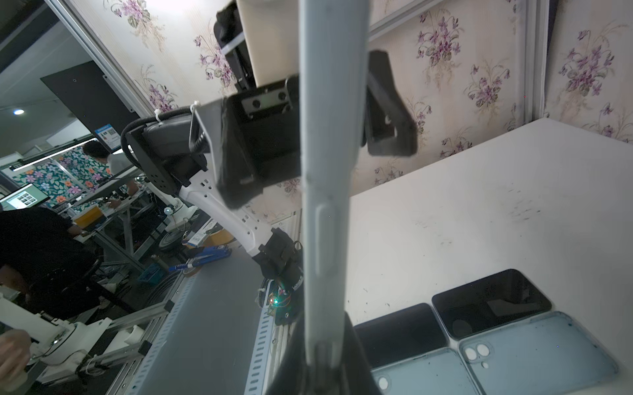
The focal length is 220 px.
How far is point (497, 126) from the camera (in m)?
0.701
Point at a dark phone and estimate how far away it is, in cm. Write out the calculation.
Pixel: (502, 298)
Opposite edges: (440, 318), (535, 287)
Apparent size = √((535 - 440)² + (318 - 287)²) = 100 px
Physical size ≈ 14.8 cm
Depth = focal length × physical size / apparent size = 220 × 14.8 / 100 = 32.6 cm
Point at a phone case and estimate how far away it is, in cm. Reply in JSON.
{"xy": [544, 357], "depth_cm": 28.2}
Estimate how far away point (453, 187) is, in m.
0.578
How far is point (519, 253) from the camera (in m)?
0.390
